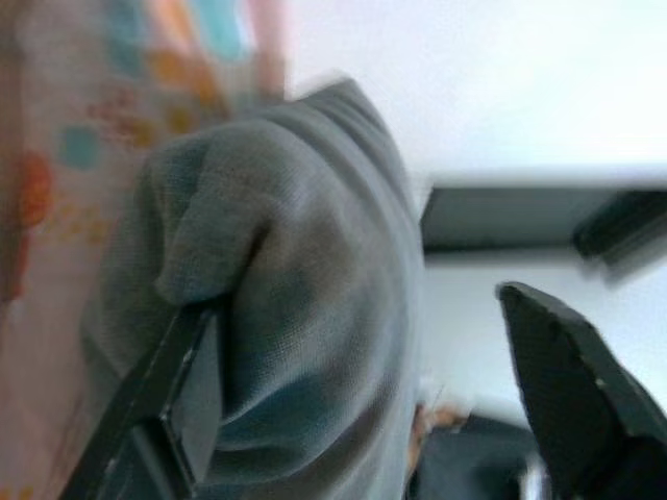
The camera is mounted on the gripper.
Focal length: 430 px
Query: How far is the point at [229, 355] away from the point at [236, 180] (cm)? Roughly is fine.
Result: 4
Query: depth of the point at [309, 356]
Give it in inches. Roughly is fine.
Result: 4
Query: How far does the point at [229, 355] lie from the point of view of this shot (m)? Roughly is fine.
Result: 0.09
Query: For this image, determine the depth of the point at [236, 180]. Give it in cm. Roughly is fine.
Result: 9
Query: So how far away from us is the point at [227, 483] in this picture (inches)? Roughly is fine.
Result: 4
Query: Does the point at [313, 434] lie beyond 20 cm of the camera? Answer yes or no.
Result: No
